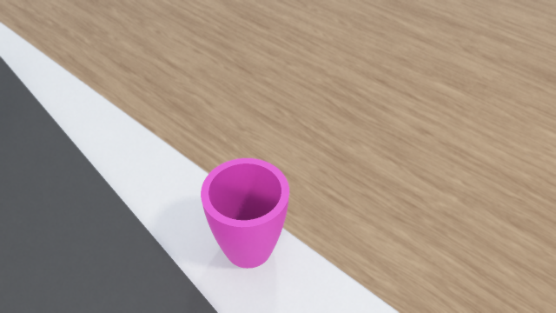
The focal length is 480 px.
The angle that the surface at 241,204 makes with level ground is 79°.
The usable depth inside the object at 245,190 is 5.6 cm.
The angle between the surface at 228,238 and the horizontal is 84°.
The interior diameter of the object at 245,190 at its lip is 4.3 cm.
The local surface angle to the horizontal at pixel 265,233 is 85°.
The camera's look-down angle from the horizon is 47°.
